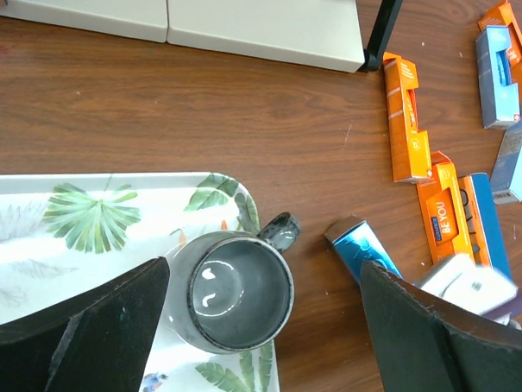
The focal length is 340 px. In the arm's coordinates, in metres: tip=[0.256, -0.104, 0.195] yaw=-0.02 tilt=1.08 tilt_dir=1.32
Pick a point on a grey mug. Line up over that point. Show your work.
Grey mug: at (229, 301)
Spot straight below the gripper: (191, 271)
Offset right in the picture ≈ 0.035 m
Offset up in the picture ≈ -0.027 m
Picture right, in the arm's axes = (cos(yaw), sin(yaw)) = (cos(-0.02), sin(-0.02)) = (1.000, -0.020)
Picture up, in the arm's axes = (-sin(yaw), cos(yaw)) = (0.020, 1.000)
Move = offset right × picture right + offset up × picture up = 0.035 × (1.000, -0.020) + (-0.027) × (0.020, 1.000) = (0.034, -0.028) m
Goal = tip + move = (0.256, -0.104) + (0.034, -0.028) = (0.290, -0.132) m
Length of the move = √(0.034² + (-0.028)²) = 0.044 m
Lined up before the move (within 0.02 m)? 0.044 ≥ 0.02, so no
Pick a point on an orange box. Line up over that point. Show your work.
Orange box: at (411, 159)
Spot straight below the gripper: (191, 271)
Offset right in the picture ≈ 0.251 m
Offset up in the picture ≈ 0.137 m
Picture right, in the arm's axes = (cos(yaw), sin(yaw)) = (cos(-0.02), sin(-0.02)) = (1.000, -0.020)
Picture up, in the arm's axes = (-sin(yaw), cos(yaw)) = (0.020, 1.000)
Move = offset right × picture right + offset up × picture up = 0.251 × (1.000, -0.020) + 0.137 × (0.020, 1.000) = (0.254, 0.132) m
Goal = tip + move = (0.256, -0.104) + (0.254, 0.132) = (0.510, 0.028) m
Length of the move = √(0.254² + 0.132²) = 0.286 m
Lined up before the move (within 0.02 m)? 0.286 ≥ 0.02, so no
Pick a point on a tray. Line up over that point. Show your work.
Tray: at (67, 224)
Spot straight below the gripper: (191, 271)
Offset right in the picture ≈ -0.102 m
Offset up in the picture ≈ 0.036 m
Picture right, in the arm's axes = (cos(yaw), sin(yaw)) = (cos(-0.02), sin(-0.02)) = (1.000, -0.020)
Picture up, in the arm's axes = (-sin(yaw), cos(yaw)) = (0.020, 1.000)
Move = offset right × picture right + offset up × picture up = -0.102 × (1.000, -0.020) + 0.036 × (0.020, 1.000) = (-0.101, 0.038) m
Goal = tip + move = (0.256, -0.104) + (-0.101, 0.038) = (0.155, -0.066) m
Length of the move = √((-0.101)² + 0.038²) = 0.108 m
Lined up before the move (within 0.02 m)? 0.108 ≥ 0.02, so no
